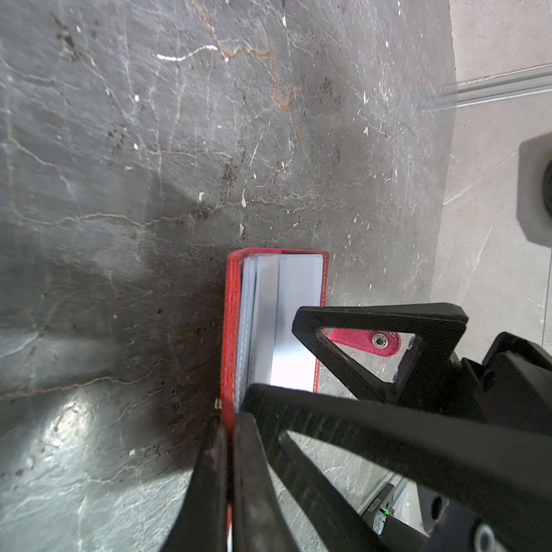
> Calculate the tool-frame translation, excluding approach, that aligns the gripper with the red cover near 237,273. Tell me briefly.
Shift 0.003m to the right and 0.041m up.
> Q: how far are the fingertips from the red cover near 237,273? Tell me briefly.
Looks like 0.048m.
